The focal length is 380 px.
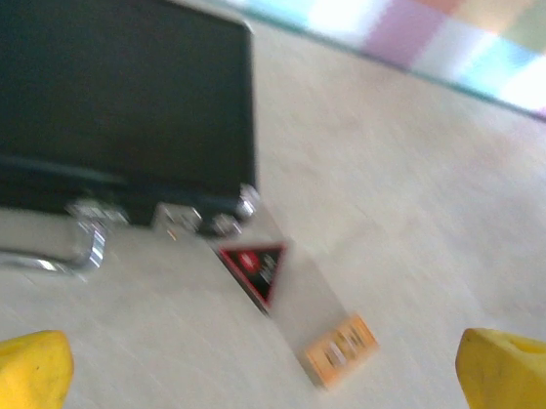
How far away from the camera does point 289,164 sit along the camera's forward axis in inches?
14.86

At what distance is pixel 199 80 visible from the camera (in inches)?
11.51

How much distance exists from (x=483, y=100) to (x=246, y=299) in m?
0.57

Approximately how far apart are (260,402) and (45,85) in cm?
24.9

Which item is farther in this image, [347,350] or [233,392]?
[347,350]

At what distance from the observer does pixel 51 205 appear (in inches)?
9.34

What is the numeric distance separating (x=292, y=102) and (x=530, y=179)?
370 mm

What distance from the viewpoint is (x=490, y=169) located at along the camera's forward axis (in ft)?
1.70

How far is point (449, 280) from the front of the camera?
15.09 inches

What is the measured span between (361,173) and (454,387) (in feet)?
0.70

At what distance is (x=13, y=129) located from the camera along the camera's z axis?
0.21 meters

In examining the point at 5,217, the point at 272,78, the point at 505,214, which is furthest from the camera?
the point at 505,214

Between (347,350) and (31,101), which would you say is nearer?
(31,101)

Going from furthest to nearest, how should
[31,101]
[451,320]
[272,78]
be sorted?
1. [272,78]
2. [451,320]
3. [31,101]

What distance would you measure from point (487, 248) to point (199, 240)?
1.071 feet

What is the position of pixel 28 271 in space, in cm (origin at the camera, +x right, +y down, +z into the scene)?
(-15.8, 4.3, 24.0)

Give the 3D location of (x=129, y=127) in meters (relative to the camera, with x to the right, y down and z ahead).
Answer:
(-0.093, -0.050, 0.244)

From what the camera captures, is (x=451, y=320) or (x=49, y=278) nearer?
(x=49, y=278)

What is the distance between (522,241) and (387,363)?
27.1cm

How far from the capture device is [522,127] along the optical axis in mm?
618

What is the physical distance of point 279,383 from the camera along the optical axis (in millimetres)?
268

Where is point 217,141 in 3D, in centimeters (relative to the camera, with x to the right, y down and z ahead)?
(-3.9, -4.4, 26.8)

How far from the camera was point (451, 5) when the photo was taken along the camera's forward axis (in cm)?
50.7
